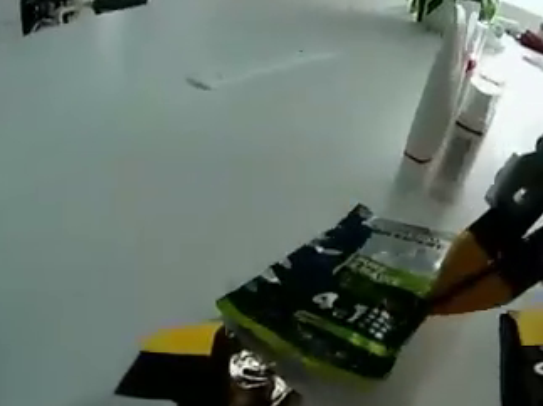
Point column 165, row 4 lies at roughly eighty-eight centimetres from the camera.
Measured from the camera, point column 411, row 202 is thirty-two centimetres away.
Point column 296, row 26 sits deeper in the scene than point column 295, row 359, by fifty-six centimetres.
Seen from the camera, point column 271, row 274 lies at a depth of twenty-three centimetres.
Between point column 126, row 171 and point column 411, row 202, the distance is twenty-eight centimetres.
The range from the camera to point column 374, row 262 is twenty-two centimetres.
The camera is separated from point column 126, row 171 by thirty-three centimetres.
